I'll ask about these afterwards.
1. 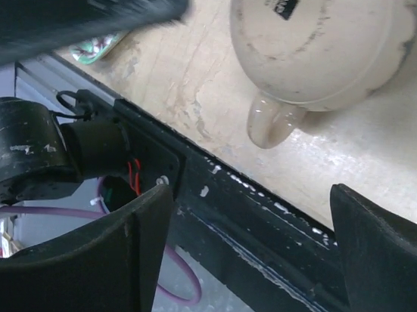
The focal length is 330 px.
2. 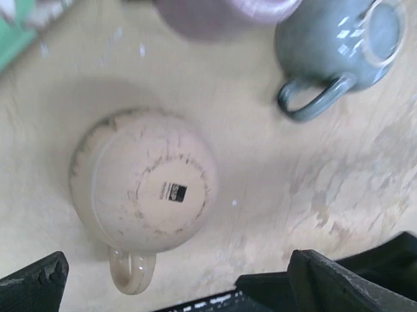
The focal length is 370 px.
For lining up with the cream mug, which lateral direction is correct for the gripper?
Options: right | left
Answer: left
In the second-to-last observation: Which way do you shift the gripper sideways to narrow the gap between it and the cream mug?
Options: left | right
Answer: right
